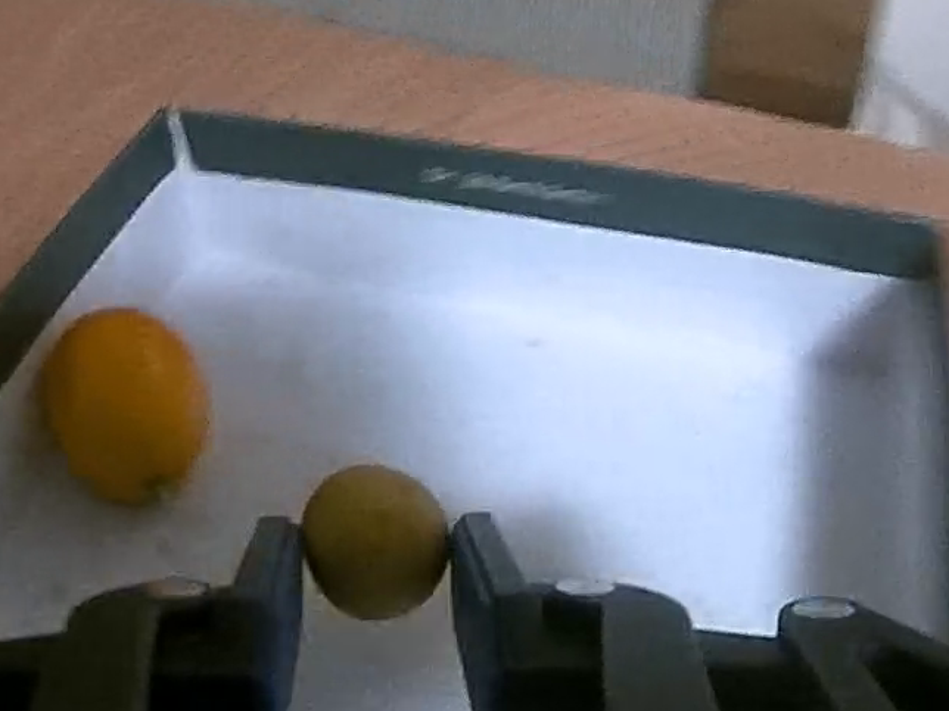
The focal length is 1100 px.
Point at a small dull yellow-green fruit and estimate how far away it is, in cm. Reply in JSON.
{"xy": [370, 523], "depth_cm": 13.1}
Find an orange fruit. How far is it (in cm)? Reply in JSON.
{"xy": [125, 402], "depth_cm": 19.8}
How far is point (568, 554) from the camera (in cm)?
19.5
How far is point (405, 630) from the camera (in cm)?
18.6
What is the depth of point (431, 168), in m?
0.229
